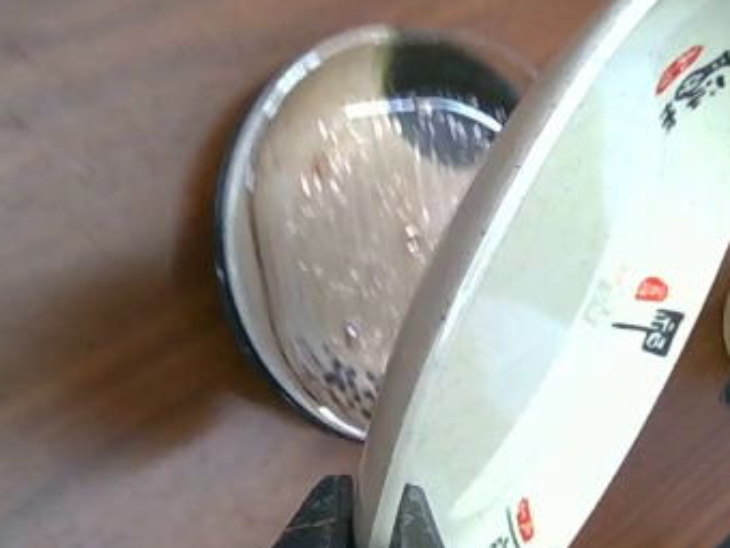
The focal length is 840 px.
**Question:** how far away is pixel [284, 130] from pixel [649, 91]
Report lengths in centimeters.
**Answer:** Around 14.8 centimetres.

**Question:** From the viewpoint of this shot, is pixel [426, 203] under 53 centimetres away?
**Answer:** Yep.

**Question:** Between pixel [275, 338] and pixel [623, 104], which is further from where the shot was taken?
**Answer:** Pixel [275, 338].

**Question:** i need the depth for pixel [187, 213]
Report lengths in centimeters.
**Answer:** Around 29.1 centimetres.

